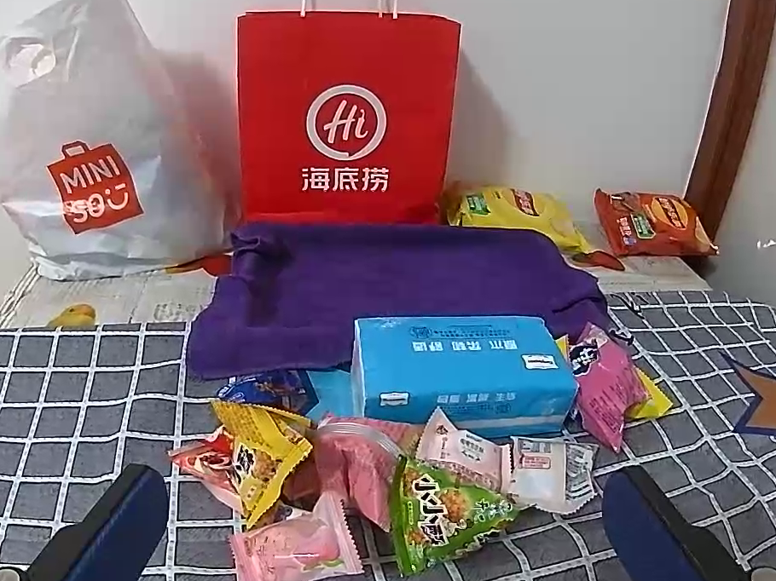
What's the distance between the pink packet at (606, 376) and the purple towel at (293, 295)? 30.5 cm
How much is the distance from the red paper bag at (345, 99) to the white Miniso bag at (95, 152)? 26.1 cm
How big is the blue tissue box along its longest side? 15.7 cm
